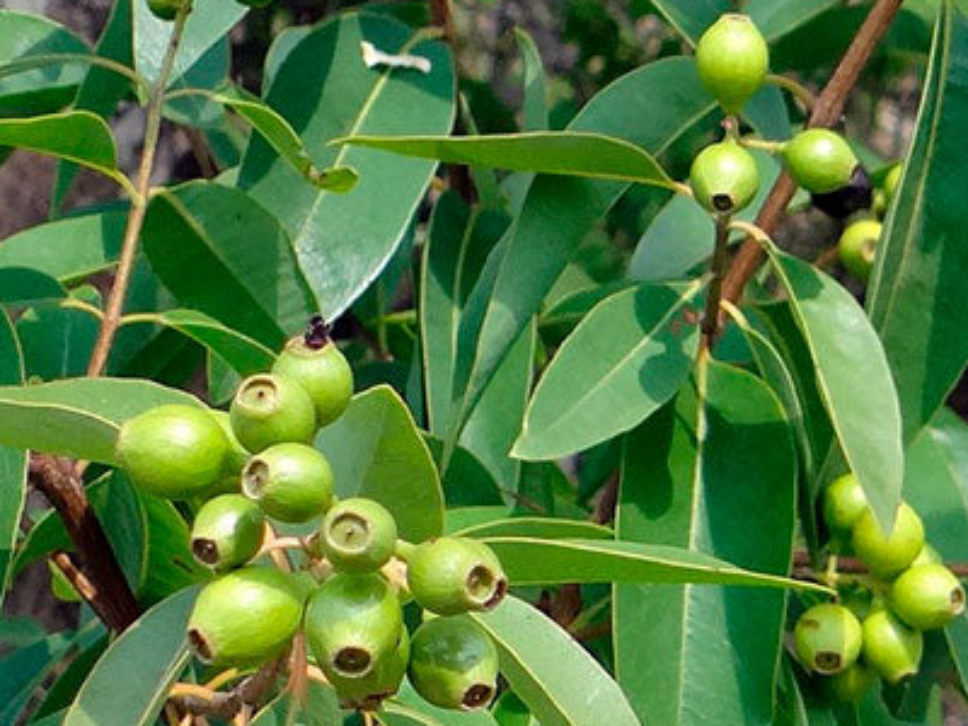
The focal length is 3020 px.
Work out which of the round green fruit at (248, 615) and point (700, 506) is closer to the camera.
Answer:
the round green fruit at (248, 615)
Work out which of point (717, 422) and the unripe fruit cluster at (320, 531) is closer to the camera.
Answer:
the unripe fruit cluster at (320, 531)
Not the pixel distance, the real one: how far is the round green fruit at (248, 615) from the unripe fruit cluster at (320, 531)?
Answer:
1.3 cm
What's the depth to point (901, 240)?
Answer:
45.3 cm
Give me the direct distance from point (717, 422) to point (700, 506).
Answer:
1.4 cm
If I'm looking through this camera, how far away is point (913, 344)?
Answer:
45.8 cm
